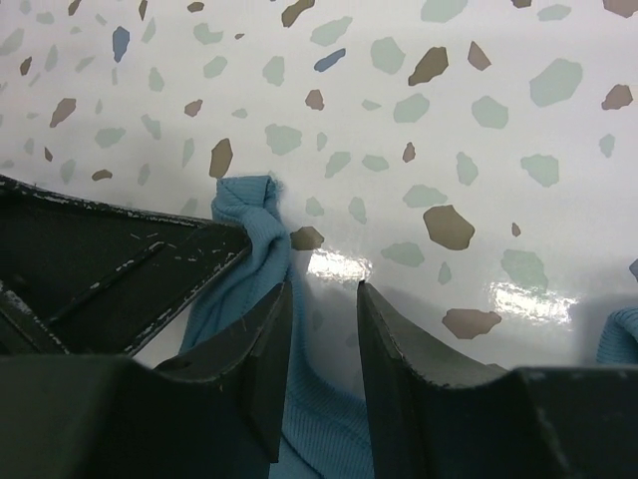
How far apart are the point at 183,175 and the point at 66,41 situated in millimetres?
128

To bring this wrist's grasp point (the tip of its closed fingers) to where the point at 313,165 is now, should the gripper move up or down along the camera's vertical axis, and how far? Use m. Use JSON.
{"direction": "up", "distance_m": 0.054}

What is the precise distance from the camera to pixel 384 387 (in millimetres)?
83

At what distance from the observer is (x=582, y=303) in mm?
141

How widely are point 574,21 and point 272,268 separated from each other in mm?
157

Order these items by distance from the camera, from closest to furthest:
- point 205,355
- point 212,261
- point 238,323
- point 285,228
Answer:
point 205,355 → point 238,323 → point 212,261 → point 285,228

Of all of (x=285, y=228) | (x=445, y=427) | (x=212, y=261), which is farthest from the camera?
(x=285, y=228)

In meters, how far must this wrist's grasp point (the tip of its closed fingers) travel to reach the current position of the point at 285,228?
0.042

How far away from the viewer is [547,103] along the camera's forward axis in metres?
0.152

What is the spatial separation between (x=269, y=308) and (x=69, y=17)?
24.5 cm

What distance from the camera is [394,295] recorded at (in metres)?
0.161

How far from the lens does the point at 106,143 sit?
0.216 m

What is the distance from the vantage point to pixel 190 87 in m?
0.203

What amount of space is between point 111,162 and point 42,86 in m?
0.079

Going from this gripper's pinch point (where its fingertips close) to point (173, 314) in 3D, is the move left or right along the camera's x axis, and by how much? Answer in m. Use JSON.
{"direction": "left", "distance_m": 0.053}

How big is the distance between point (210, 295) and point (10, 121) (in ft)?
0.613

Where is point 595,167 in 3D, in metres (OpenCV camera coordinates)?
(0.100, -0.029, 0.145)

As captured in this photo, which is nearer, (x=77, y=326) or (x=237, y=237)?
(x=77, y=326)

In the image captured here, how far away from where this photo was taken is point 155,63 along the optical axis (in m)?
0.213

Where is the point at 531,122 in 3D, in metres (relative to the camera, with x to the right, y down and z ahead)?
(0.081, -0.049, 0.153)

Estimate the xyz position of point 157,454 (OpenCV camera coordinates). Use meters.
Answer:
(-0.018, 0.022, 0.042)

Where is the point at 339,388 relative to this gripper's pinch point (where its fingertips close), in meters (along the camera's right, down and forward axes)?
(0.007, 0.041, 0.013)

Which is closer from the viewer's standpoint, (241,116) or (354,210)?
(354,210)

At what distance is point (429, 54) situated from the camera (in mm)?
168

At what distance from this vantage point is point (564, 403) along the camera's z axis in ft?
0.103

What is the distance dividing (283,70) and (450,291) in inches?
5.06

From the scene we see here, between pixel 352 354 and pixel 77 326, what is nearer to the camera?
pixel 77 326
